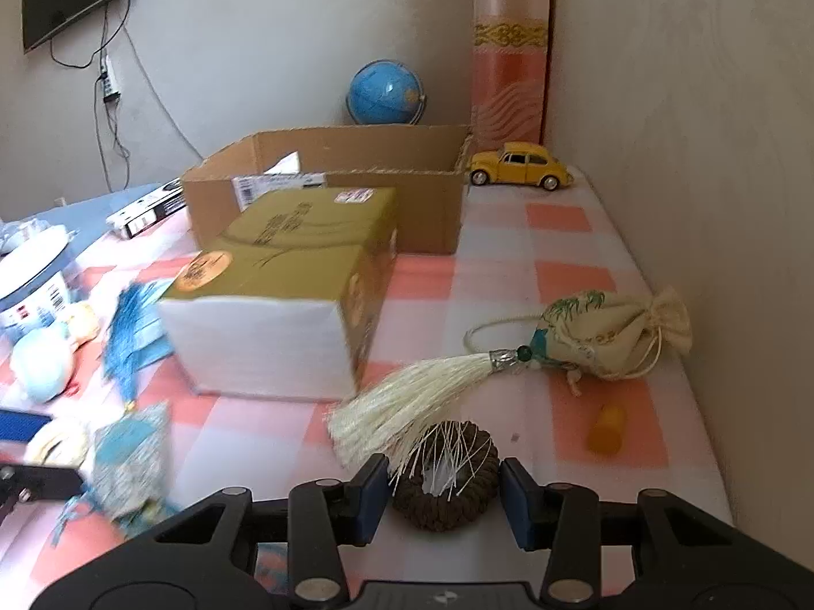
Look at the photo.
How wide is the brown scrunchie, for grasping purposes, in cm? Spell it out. three centimetres
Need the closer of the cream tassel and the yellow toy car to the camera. the cream tassel
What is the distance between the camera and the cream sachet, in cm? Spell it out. twenty centimetres
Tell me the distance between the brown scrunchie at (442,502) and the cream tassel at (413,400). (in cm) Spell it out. five centimetres
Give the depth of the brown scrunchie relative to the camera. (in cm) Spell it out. fourteen centimetres
